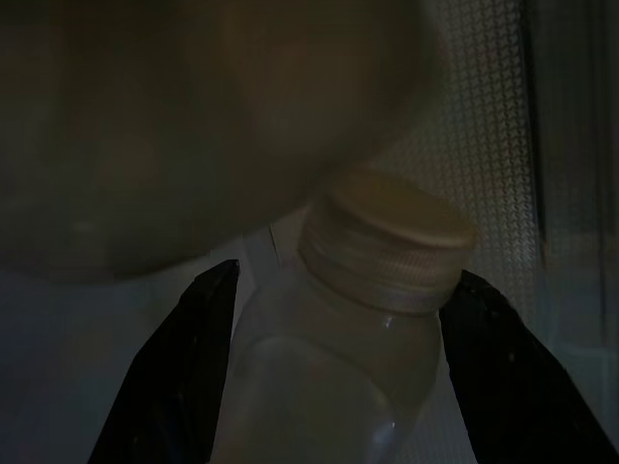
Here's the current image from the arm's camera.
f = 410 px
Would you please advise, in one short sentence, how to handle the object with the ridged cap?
Grip it gently but firmly around its body, and avoid twisting the cap.
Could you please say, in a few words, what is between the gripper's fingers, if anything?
A bottle with a ridged cap
Tell me how far into the scene the bottle near (357, 335) sits, measured from the camera. Measure in centimetres. No need to be exact. Format: JSON
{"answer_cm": 9}
For this image, determine the depth of point (446, 283). Measure in centimetres. No need to be exact. Format: JSON
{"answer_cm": 8}
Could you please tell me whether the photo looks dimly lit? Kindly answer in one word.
Yes
